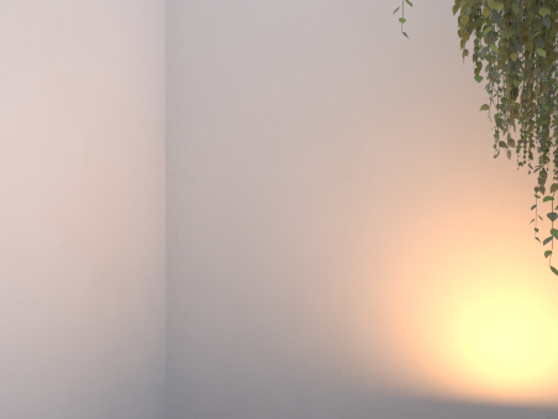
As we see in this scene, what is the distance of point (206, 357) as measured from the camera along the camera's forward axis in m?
4.52

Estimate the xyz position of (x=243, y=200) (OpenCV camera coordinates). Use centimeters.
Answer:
(-14, -3, 441)

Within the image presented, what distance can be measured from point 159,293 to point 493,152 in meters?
1.55

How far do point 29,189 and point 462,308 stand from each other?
163cm

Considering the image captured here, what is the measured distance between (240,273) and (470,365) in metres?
1.06

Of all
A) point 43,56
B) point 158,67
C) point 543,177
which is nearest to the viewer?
point 543,177

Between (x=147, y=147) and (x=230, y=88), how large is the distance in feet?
1.35

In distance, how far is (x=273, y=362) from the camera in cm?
438

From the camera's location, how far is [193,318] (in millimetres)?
4540

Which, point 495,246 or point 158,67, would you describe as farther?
point 158,67

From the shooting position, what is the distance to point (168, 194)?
15.0 ft

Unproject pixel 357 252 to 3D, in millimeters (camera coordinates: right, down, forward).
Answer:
(316, 175, 4192)

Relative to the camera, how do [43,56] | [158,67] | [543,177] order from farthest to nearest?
[158,67] > [43,56] > [543,177]

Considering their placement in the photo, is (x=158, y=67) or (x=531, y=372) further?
(x=158, y=67)

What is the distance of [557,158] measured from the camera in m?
3.22

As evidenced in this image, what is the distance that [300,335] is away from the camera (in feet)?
14.2

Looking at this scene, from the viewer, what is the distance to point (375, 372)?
4175 millimetres

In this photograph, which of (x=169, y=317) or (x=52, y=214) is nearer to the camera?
(x=52, y=214)

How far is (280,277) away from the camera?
171 inches

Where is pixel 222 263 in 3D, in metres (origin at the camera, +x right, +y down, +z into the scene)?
(-0.23, 0.23, 4.47)

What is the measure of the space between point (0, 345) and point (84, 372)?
1.57 ft

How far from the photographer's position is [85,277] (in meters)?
4.11

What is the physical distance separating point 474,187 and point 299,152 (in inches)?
29.6
